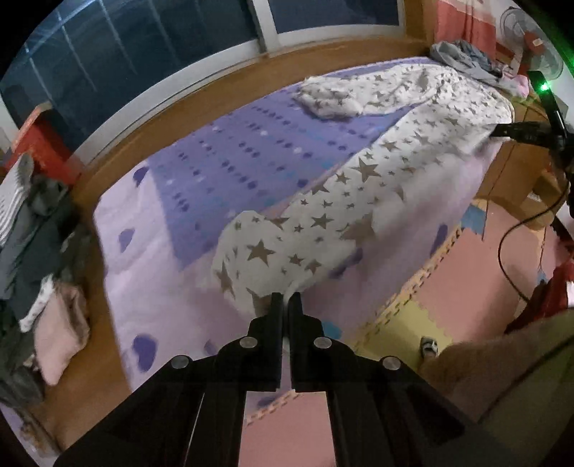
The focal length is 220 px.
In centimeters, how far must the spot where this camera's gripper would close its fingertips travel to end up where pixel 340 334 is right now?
6.0

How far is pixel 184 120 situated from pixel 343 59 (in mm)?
434

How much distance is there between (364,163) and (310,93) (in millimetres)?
205

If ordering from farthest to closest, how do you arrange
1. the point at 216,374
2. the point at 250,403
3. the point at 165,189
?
the point at 165,189 → the point at 250,403 → the point at 216,374

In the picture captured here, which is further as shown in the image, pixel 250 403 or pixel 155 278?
pixel 155 278

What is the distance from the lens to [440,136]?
24.5 cm

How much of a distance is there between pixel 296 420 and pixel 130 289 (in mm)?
878

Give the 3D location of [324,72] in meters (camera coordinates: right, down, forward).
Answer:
(0.093, -0.424, 0.427)

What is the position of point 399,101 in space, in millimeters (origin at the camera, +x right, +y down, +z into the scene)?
(205, -256, 305)

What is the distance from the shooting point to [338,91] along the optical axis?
0.280m

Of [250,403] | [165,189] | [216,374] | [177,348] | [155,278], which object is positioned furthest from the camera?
[165,189]

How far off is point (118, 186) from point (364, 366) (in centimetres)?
44.6

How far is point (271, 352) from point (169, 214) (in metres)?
0.256

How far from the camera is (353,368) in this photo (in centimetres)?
6.5

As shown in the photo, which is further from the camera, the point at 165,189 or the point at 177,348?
the point at 165,189

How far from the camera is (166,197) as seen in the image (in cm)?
28.4

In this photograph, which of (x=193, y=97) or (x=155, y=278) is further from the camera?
(x=193, y=97)

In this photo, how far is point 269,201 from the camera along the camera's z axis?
0.790ft

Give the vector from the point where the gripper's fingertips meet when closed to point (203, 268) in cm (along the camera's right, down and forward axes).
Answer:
(-8.5, -0.8, 8.2)

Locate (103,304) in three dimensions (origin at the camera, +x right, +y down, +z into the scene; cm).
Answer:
(-25.8, 8.7, 22.1)

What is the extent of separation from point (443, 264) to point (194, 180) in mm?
1092

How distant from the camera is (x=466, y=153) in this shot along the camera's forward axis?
0.218 metres

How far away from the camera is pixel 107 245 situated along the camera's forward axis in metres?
0.269

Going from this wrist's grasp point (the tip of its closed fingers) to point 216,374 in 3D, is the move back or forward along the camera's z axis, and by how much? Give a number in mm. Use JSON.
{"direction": "back", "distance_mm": 68}

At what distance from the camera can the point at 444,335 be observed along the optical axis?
2.356ft

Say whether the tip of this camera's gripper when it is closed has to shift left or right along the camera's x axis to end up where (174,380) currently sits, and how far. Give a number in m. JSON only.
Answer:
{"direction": "left", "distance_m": 0.038}

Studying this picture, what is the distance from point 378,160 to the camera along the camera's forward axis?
0.768 ft
